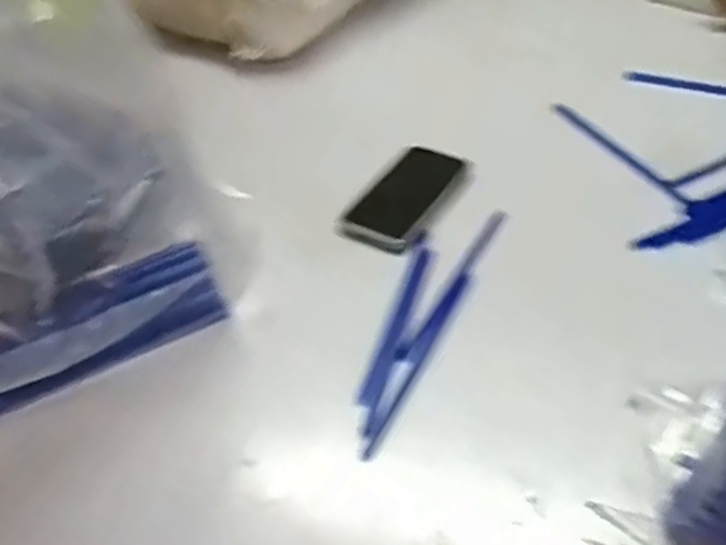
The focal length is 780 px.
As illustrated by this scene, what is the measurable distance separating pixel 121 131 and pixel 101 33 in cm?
8.8

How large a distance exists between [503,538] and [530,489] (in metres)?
0.046

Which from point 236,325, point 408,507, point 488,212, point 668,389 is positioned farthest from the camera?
point 488,212

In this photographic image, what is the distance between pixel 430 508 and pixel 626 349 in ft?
0.700

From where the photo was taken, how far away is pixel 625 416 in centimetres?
59.7

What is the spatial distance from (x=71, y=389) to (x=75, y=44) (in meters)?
0.272

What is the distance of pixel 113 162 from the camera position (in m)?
0.628

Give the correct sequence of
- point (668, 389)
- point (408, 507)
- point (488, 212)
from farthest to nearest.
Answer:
point (488, 212) > point (668, 389) > point (408, 507)

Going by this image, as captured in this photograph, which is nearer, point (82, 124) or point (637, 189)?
point (82, 124)

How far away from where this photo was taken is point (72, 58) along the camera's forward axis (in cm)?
54.4

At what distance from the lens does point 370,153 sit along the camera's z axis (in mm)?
820

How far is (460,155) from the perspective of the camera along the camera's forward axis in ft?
2.794

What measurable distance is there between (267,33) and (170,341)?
533mm

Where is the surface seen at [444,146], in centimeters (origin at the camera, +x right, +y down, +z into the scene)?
(8.9, -13.9, 85.9)

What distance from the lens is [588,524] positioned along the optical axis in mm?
525

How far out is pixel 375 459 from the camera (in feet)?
1.857

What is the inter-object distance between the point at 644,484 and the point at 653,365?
99 mm

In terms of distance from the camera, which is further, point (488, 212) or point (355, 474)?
point (488, 212)

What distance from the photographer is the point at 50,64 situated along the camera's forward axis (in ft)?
1.779

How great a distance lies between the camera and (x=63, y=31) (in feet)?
1.750

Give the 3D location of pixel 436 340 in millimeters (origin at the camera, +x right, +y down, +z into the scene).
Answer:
(61, 57, 650)

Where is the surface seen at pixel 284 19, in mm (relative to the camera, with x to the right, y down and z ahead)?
(-104, -333, 1019)

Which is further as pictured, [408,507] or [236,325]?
[236,325]
